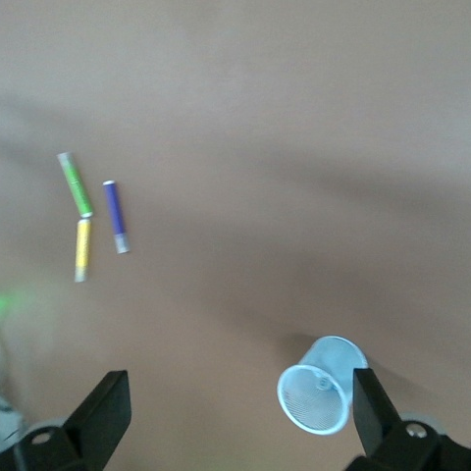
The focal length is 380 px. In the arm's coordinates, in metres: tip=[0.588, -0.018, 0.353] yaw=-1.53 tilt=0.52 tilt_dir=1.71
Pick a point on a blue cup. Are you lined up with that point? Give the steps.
Blue cup: at (315, 388)
Where the gripper would land: (398, 242)
Error right in the image ≈ -0.099 m
Error up in the image ≈ -0.213 m
Image right, in the arm's axes = (cos(yaw), sin(yaw)) = (cos(-1.53), sin(-1.53)) = (0.041, -0.999)
Image up, in the arm's axes = (-sin(yaw), cos(yaw)) = (0.999, 0.041)
Move = error right × image right + error up × image up = -0.099 × (0.041, -0.999) + (-0.213) × (0.999, 0.041) = (-0.217, 0.090) m
Target = tip + move = (0.588, -0.018) + (-0.217, 0.090) = (0.371, 0.072) m
Distance to move = √((-0.217)² + 0.090²) = 0.235 m
Lined up (within 0.02 m)? 0.235 ≥ 0.02, so no
